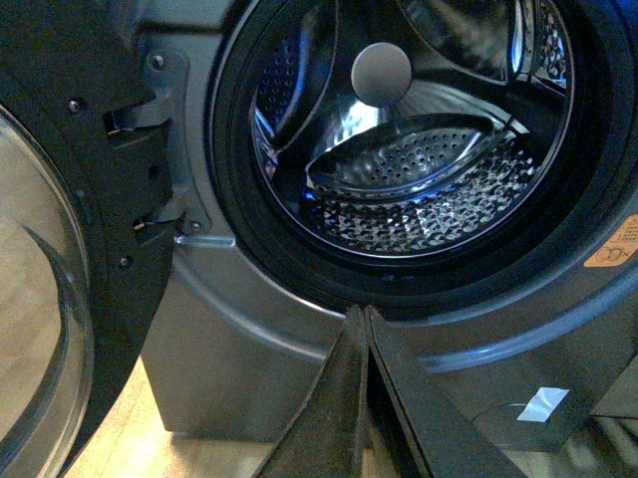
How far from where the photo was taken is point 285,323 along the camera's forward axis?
1.460 feet

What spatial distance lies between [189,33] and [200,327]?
0.970ft

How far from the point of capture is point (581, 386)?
1.596 ft

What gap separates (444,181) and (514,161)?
0.141m

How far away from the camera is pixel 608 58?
0.986ft

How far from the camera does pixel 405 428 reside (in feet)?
0.204

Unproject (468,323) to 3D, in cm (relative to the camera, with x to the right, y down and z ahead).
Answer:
(16.5, 8.6, 43.8)

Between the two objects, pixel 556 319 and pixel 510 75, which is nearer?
pixel 556 319

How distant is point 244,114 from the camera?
1.070ft

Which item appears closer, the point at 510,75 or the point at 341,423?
the point at 341,423

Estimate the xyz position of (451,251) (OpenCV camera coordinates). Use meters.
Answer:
(0.161, 0.008, 0.481)

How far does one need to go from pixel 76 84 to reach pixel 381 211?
645mm

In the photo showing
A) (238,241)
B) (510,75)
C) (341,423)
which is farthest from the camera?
(510,75)

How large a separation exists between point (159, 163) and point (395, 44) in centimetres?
52.6

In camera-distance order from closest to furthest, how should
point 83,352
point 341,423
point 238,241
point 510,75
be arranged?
1. point 341,423
2. point 83,352
3. point 238,241
4. point 510,75

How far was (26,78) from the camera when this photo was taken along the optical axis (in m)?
0.204

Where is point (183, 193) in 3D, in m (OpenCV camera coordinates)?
(-0.118, -0.045, 0.349)

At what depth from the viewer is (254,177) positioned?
39.0cm

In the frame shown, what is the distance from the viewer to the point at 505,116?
0.749m

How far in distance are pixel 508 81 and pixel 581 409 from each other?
0.548m

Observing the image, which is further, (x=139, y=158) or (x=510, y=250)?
(x=510, y=250)

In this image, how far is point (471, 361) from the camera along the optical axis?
1.493ft

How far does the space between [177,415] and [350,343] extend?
570 mm
